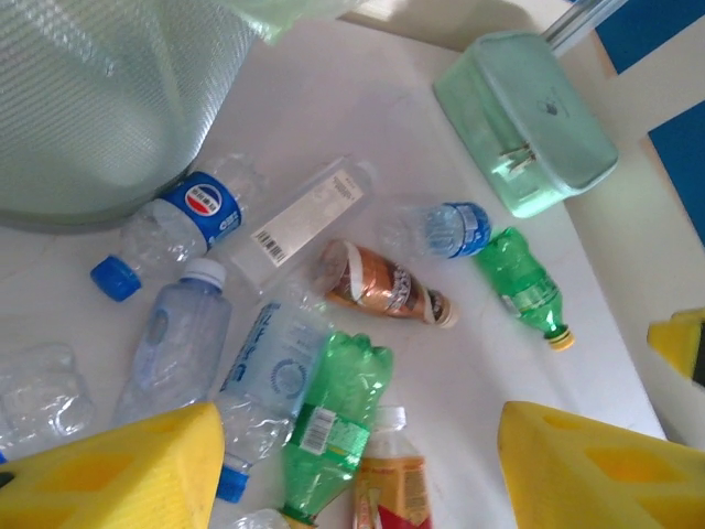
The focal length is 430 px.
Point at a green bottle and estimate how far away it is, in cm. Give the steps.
Pixel: (520, 280)
Endpoints: (508, 308), (551, 278)
Size in the image = sqrt((551 - 508)^2 + (308 - 278)^2) = 52 px
True size ≈ 6.1 cm
Distance = focal length * true size / size in the image = 430 * 6.1 / 52 = 50.4 cm
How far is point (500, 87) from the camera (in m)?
0.56
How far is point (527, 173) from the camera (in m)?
0.57
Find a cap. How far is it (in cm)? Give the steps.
Pixel: (114, 276)
Endpoints: (101, 262), (131, 295)
Size in the image = sqrt((131 - 101)^2 + (295 - 262)^2) = 45 px
True size ≈ 3.0 cm
Distance = focal length * true size / size in the image = 430 * 3.0 / 45 = 28.7 cm
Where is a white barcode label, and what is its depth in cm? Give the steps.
Pixel: (322, 419)
Endpoints: (310, 452), (326, 410)
Size in the image = sqrt((326 - 310)^2 + (452 - 410)^2) = 45 px
True size ≈ 3.1 cm
Distance = focal length * true size / size in the image = 430 * 3.1 / 45 = 29.6 cm
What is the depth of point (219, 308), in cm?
32.1
